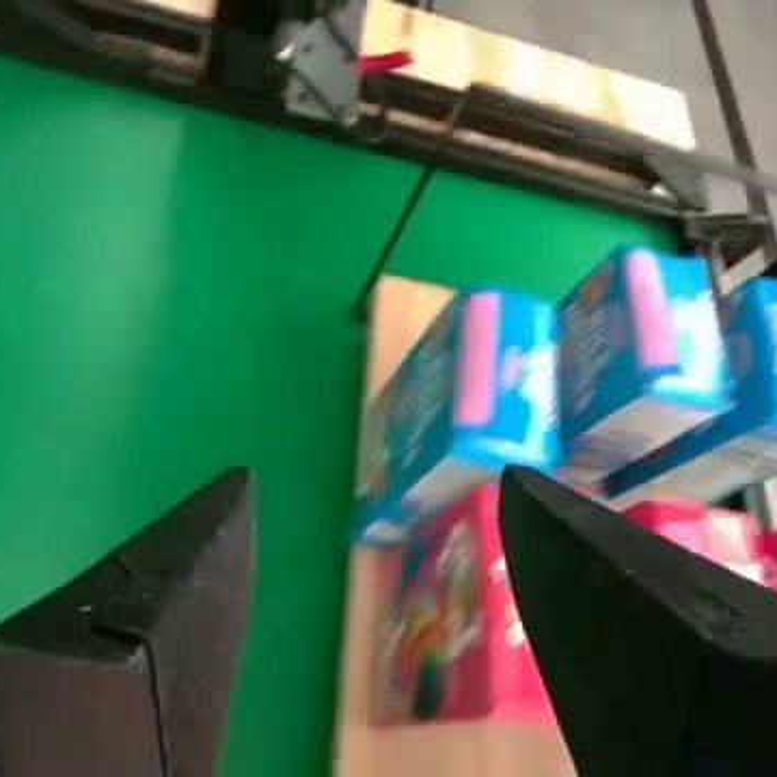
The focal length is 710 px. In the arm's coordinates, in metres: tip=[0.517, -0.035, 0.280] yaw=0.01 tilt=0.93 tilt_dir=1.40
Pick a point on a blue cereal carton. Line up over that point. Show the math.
Blue cereal carton: at (465, 409)
Going straight down, the gripper lands at: (216, 713)
Gap right in the image ≈ 0.059 m
Gap up in the image ≈ 0.077 m
Image right, in the arm's axes = (cos(yaw), sin(yaw)) = (cos(0.01), sin(0.01)) = (1.000, 0.010)
Image up, in the arm's axes = (-sin(yaw), cos(yaw)) = (-0.010, 1.000)
Move = gap right · image right + gap up · image up = 0.059 · (1.000, 0.010) + 0.077 · (-0.010, 1.000) = (0.058, 0.078) m
Target = tip + move = (0.517, -0.035) + (0.058, 0.078) = (0.575, 0.043) m
Distance to move = √(0.058² + 0.078²) = 0.097 m
Already lined up (within 0.02 m)? 0.097 ≥ 0.02, so no
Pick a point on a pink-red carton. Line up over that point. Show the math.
Pink-red carton: at (454, 659)
Going straight down, the gripper lands at: (216, 713)
Gap right in the image ≈ 0.063 m
Gap up in the image ≈ 0.002 m
Image right, in the arm's axes = (cos(yaw), sin(yaw)) = (cos(0.01), sin(0.01)) = (1.000, 0.010)
Image up, in the arm's axes = (-sin(yaw), cos(yaw)) = (-0.010, 1.000)
Move = gap right · image right + gap up · image up = 0.063 · (1.000, 0.010) + 0.002 · (-0.010, 1.000) = (0.063, 0.003) m
Target = tip + move = (0.517, -0.035) + (0.063, 0.003) = (0.580, -0.032) m
Distance to move = √(0.063² + 0.003²) = 0.063 m
Already lined up (within 0.02 m)? 0.063 ≥ 0.02, so no
